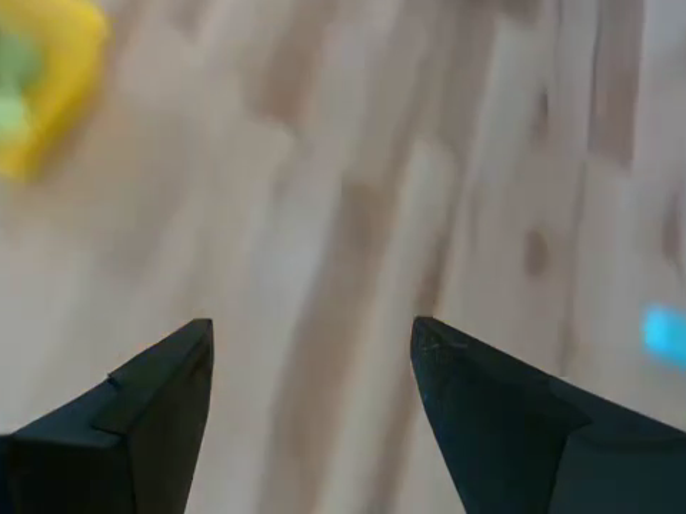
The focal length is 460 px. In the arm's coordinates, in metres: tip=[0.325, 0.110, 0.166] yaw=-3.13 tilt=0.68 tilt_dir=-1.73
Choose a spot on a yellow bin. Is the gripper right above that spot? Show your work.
Yellow bin: at (65, 23)
Going straight down, the gripper lands at: (252, 385)
Gap right in the picture: about -0.126 m
Gap up in the picture: about 0.215 m
Picture right, in the arm's axes = (cos(yaw), sin(yaw)) = (cos(-3.13), sin(-3.13)) = (-1.000, -0.012)
Picture up, in the arm's axes = (-sin(yaw), cos(yaw)) = (0.012, -1.000)
Move = gap right * picture right + gap up * picture up = -0.126 * (-1.000, -0.012) + 0.215 * (0.012, -1.000) = (0.129, -0.213) m
Goal = tip + move = (0.325, 0.110) + (0.129, -0.213) = (0.454, -0.103) m
Length of the move = sqrt(0.129^2 + (-0.213)^2) = 0.249 m
Lined up (within 0.02 m)? 0.249 >= 0.02, so no
